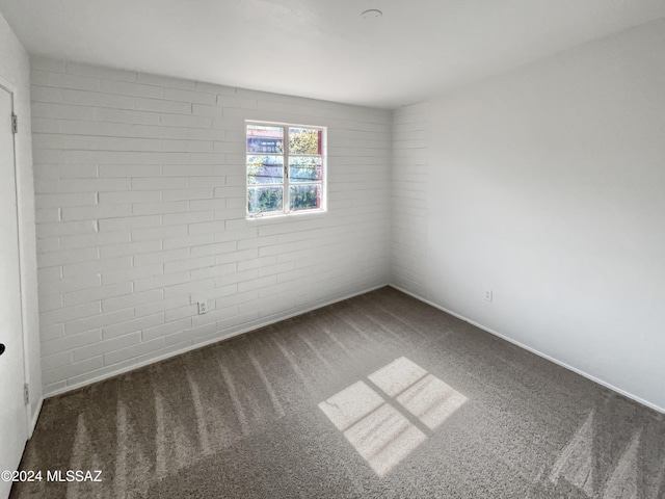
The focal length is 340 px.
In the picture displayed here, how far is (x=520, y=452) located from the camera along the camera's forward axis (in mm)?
2043

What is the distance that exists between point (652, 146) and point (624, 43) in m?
0.73

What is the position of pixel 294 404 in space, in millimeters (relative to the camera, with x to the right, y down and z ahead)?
(-277, 1134, 2473)

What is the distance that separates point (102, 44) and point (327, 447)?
288 centimetres

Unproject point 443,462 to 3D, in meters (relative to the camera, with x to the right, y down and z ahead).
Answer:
(0.65, 1.25, 1.99)

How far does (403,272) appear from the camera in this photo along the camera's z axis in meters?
4.61

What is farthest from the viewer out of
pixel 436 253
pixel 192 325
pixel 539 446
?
pixel 436 253

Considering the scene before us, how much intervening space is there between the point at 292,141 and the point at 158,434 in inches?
116

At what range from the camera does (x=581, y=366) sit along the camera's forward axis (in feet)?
9.24

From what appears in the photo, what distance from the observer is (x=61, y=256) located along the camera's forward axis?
8.15 feet

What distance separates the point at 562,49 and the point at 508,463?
2919mm

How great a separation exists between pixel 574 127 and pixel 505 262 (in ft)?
4.24

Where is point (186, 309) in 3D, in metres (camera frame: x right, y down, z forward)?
(-1.35, 0.55, 3.14)

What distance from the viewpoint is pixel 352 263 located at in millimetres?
4418

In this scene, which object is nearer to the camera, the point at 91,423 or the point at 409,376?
the point at 91,423

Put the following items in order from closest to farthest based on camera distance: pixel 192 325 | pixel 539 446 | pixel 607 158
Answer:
pixel 539 446 → pixel 607 158 → pixel 192 325

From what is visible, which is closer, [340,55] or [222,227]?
[340,55]

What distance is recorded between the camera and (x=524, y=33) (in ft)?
7.23

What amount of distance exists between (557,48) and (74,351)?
4.33m

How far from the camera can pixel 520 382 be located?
272 centimetres

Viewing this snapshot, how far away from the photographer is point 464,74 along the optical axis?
3.01m

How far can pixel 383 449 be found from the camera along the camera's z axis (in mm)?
2078

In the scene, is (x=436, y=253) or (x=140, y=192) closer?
(x=140, y=192)
